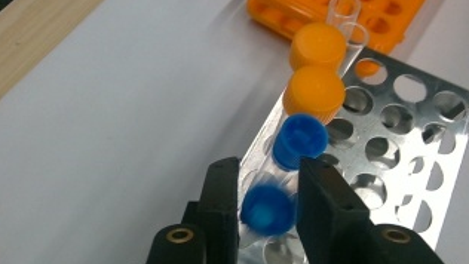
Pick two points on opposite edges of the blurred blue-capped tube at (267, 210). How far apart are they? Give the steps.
Actual size ≈ 1.4 cm
Endpoints: (251, 228), (285, 193)
Apparent size = √((285 − 251)² + (228 − 193)²) = 49 px
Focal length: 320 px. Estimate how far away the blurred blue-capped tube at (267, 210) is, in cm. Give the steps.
Depth = focal length × actual size / apparent size = 320 × 1.4 / 49 = 9.1 cm
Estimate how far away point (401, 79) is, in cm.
18.7
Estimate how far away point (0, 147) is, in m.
0.240
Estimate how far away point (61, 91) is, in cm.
26.0
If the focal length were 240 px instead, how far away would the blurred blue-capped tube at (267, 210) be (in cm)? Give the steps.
Depth = focal length × actual size / apparent size = 240 × 1.4 / 49 = 6.9 cm
